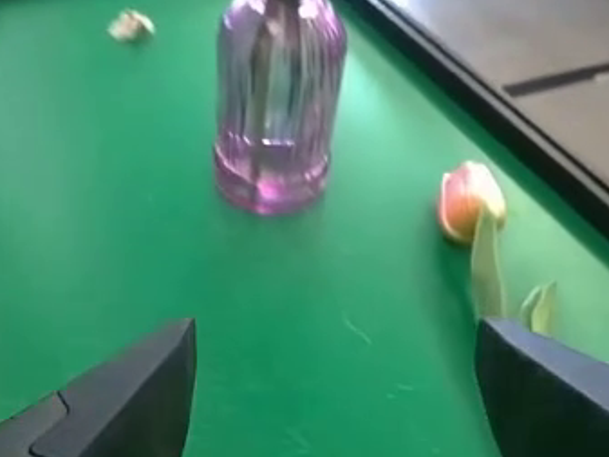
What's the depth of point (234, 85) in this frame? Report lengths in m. 0.274 meters.
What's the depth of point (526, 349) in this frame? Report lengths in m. 0.091 meters.
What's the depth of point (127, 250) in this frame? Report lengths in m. 0.291 meters.
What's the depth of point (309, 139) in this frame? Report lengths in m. 0.293 meters.
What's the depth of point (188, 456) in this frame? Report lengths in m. 0.224 meters.
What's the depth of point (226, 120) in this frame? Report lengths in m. 0.290 meters.
